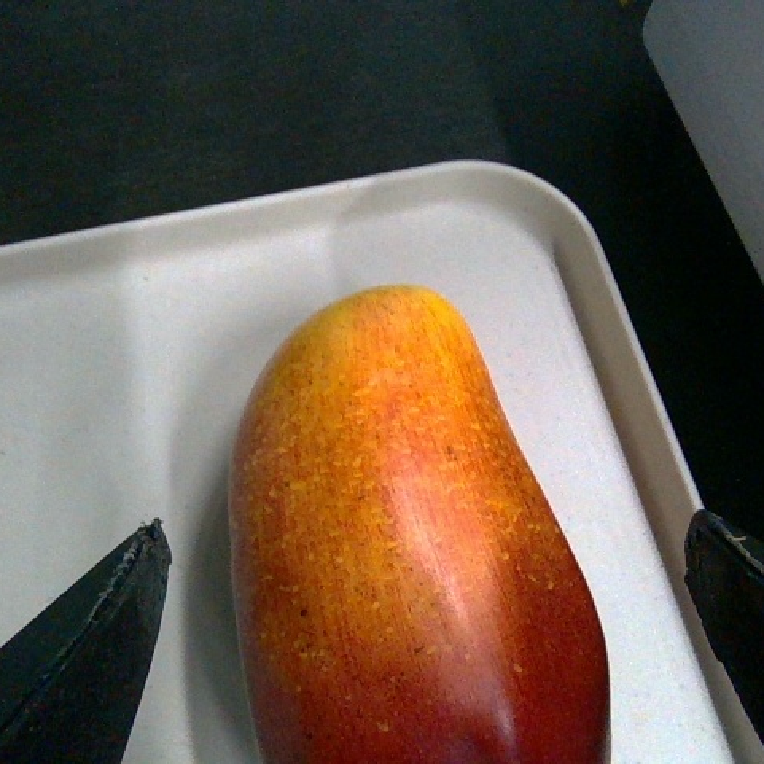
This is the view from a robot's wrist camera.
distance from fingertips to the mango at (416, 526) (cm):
0.5
